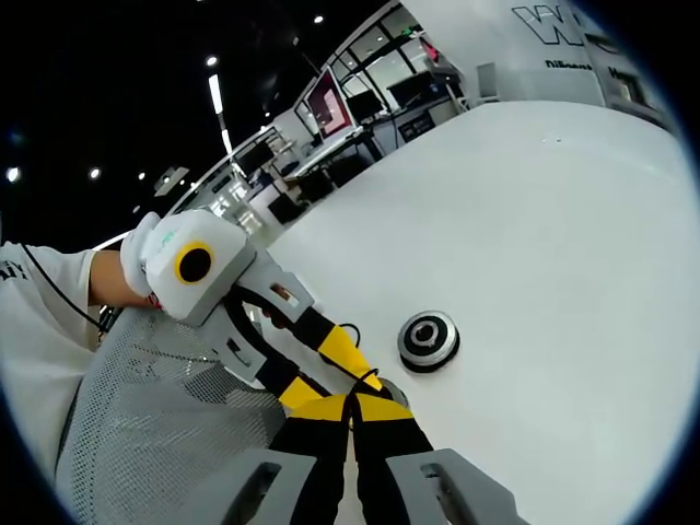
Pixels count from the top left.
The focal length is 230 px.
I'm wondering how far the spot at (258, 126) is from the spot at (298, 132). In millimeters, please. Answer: 995mm
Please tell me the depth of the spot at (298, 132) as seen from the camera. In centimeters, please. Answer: 452.4cm
